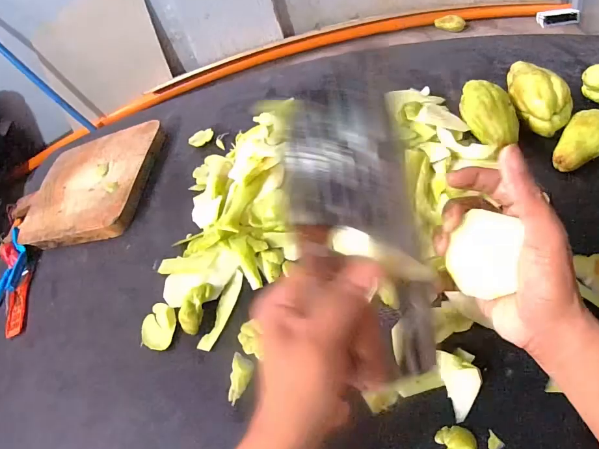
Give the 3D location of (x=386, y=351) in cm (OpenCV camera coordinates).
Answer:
(5.5, 8.3, 24.7)

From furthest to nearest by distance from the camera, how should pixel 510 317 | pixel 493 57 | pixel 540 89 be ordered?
pixel 493 57 → pixel 540 89 → pixel 510 317

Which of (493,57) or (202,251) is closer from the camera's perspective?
(202,251)

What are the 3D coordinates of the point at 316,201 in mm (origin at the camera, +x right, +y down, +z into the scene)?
(10, -14, 241)

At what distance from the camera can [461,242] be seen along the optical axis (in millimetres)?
253

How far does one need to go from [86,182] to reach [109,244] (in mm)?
160

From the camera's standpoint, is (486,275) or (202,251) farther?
(202,251)

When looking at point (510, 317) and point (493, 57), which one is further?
point (493, 57)

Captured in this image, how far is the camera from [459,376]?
11.96 inches

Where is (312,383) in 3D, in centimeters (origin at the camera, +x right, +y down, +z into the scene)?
(0.5, 9.1, 21.8)

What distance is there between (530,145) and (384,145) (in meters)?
0.318

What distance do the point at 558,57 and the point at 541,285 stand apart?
616 mm

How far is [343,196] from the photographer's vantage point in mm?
243

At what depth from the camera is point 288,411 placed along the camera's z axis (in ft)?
0.731

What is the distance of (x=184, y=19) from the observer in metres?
1.570

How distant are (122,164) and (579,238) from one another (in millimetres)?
673

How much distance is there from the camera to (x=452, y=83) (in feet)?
1.876

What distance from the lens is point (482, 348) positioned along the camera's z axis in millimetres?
321

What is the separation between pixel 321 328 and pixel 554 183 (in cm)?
35.8

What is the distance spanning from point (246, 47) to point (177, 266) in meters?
1.465

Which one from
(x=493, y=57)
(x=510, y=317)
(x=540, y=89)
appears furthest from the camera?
(x=493, y=57)

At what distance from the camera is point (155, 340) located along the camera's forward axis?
42.8 centimetres

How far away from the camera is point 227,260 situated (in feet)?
1.466
